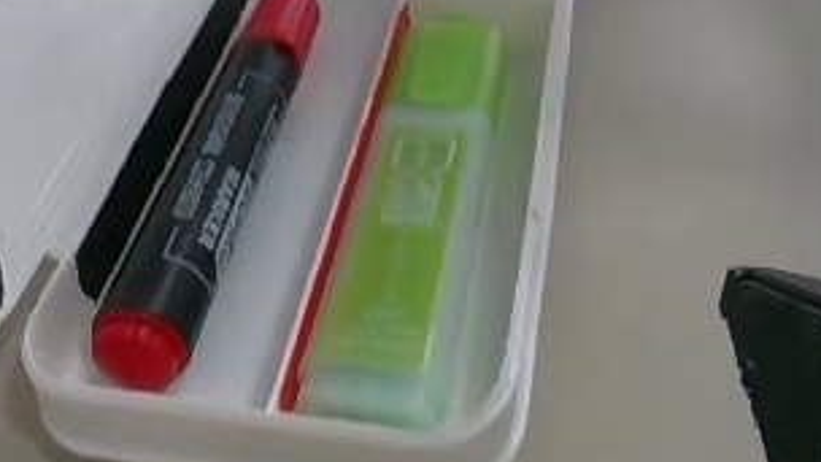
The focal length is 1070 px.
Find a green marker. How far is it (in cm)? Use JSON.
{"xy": [387, 336], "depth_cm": 18.2}
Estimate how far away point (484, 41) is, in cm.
24.3
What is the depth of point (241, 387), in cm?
19.5
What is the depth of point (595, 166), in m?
0.235
